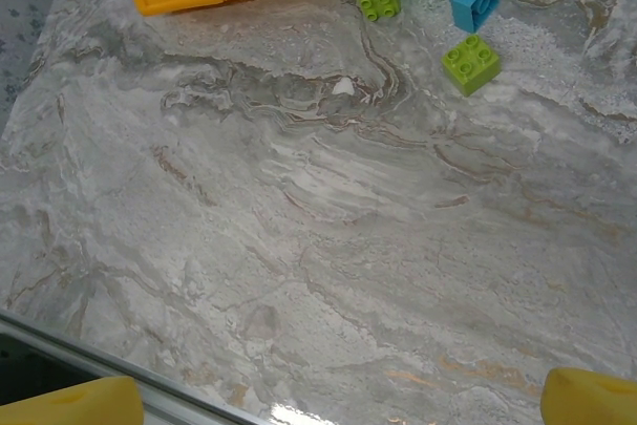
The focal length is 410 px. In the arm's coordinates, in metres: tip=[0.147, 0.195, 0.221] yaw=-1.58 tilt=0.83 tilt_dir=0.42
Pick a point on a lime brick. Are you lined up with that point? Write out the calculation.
Lime brick: at (472, 64)
Spot straight below the gripper: (468, 369)
Gap right in the image ≈ 0.030 m
Gap up in the image ≈ 0.217 m
Image right, in the arm's axes = (cos(yaw), sin(yaw)) = (cos(-1.58), sin(-1.58)) = (-0.009, -1.000)
Image up, in the arm's axes = (-sin(yaw), cos(yaw)) = (1.000, -0.009)
Move = gap right × image right + gap up × image up = 0.030 × (-0.009, -1.000) + 0.217 × (1.000, -0.009) = (0.217, -0.032) m
Goal = tip + move = (0.147, 0.195) + (0.217, -0.032) = (0.364, 0.163) m
Length of the move = √(0.217² + (-0.032)²) = 0.219 m
Lined up (within 0.02 m)? 0.219 ≥ 0.02, so no
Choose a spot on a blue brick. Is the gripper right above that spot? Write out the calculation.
Blue brick: at (472, 1)
Spot straight below the gripper: (468, 369)
Gap right in the image ≈ 0.037 m
Gap up in the image ≈ 0.260 m
Image right, in the arm's axes = (cos(yaw), sin(yaw)) = (cos(-1.58), sin(-1.58)) = (-0.009, -1.000)
Image up, in the arm's axes = (-sin(yaw), cos(yaw)) = (1.000, -0.009)
Move = gap right × image right + gap up × image up = 0.037 × (-0.009, -1.000) + 0.260 × (1.000, -0.009) = (0.260, -0.039) m
Goal = tip + move = (0.147, 0.195) + (0.260, -0.039) = (0.407, 0.156) m
Length of the move = √(0.260² + (-0.039)²) = 0.263 m
Lined up (within 0.02 m)? 0.263 ≥ 0.02, so no
